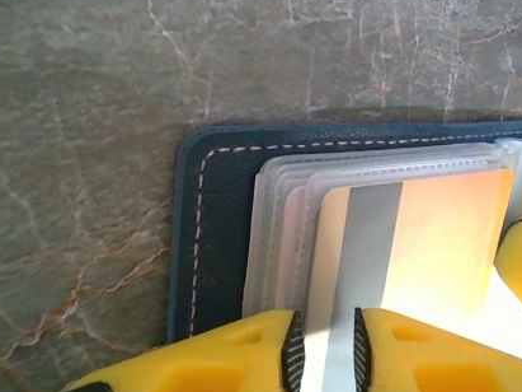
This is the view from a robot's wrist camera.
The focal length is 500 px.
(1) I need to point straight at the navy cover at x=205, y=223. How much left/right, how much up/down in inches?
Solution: Left 0.8 inches, up 1.0 inches.
